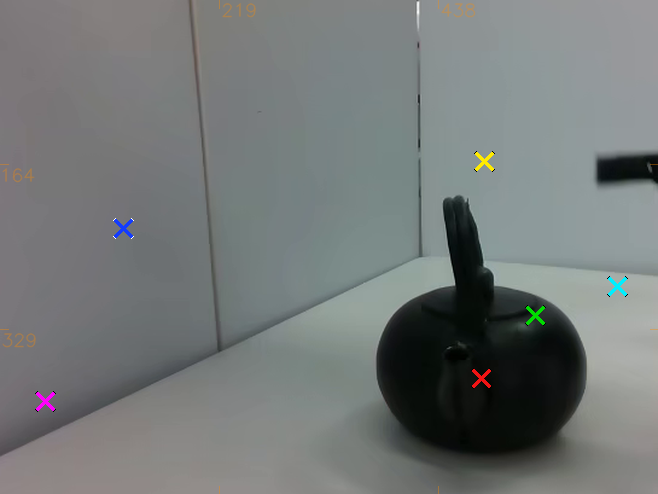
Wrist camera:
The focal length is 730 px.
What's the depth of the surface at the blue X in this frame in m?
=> about 0.565 meters
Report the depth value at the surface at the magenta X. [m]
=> about 0.522 meters
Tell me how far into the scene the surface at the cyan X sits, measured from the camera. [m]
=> about 0.810 meters
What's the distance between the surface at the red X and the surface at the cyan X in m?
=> about 0.444 meters
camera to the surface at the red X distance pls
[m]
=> about 0.429 meters
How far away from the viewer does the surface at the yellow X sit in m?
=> about 0.928 meters
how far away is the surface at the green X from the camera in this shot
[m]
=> about 0.454 meters
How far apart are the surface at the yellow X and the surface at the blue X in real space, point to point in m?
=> about 0.514 meters
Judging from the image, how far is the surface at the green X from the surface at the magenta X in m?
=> about 0.341 meters
